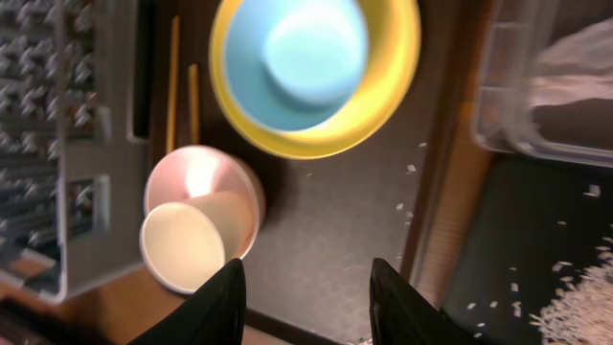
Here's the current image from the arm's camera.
(1) Figure out the distance from the fingertips to the yellow plate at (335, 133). Give it in m.
Solution: 0.194
(2) hmm, the grey dish rack at (73, 149)... left of my hand or right?
Solution: left
(3) How deep is the grey dish rack at (73, 149) relative to the fingertips, in the gripper's pointing direction? Give it in m.
Solution: 0.193
